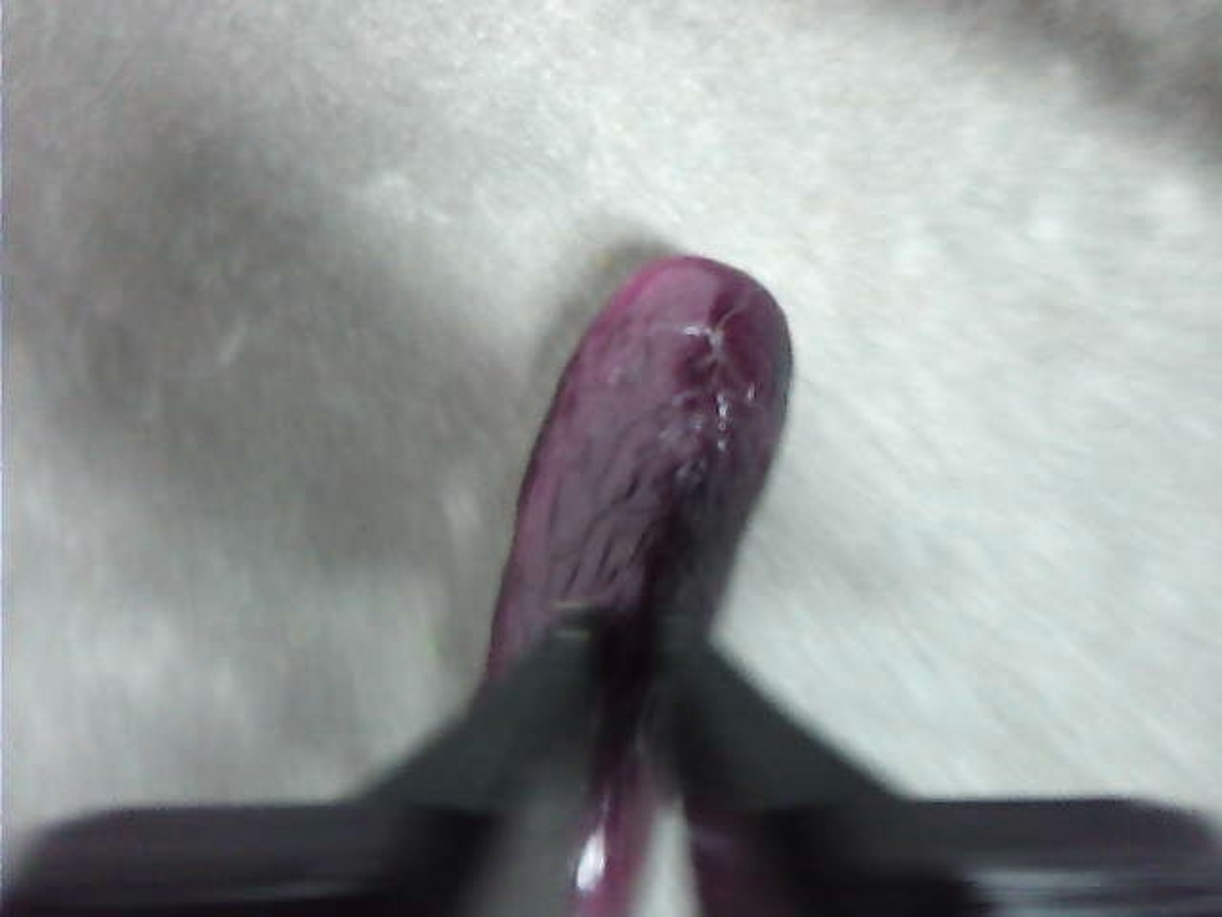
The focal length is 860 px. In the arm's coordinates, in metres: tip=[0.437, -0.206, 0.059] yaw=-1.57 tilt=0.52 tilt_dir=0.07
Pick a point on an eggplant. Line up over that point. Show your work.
Eggplant: at (650, 478)
Going straight down, the gripper lands at: (625, 634)
Gap right in the image ≈ 0.004 m
Gap up in the image ≈ 0.024 m
Image right, in the arm's axes = (cos(yaw), sin(yaw)) = (cos(-1.57), sin(-1.57)) = (0.001, -1.000)
Image up, in the arm's axes = (-sin(yaw), cos(yaw)) = (1.000, 0.001)
Move = gap right · image right + gap up · image up = 0.004 · (0.001, -1.000) + 0.024 · (1.000, 0.001) = (0.024, -0.004) m
Target = tip + move = (0.437, -0.206) + (0.024, -0.004) = (0.461, -0.210) m
Length of the move = √(0.024² + (-0.004)²) = 0.024 m
Lined up before the move (within 0.02 m)? 0.024 ≥ 0.02, so no
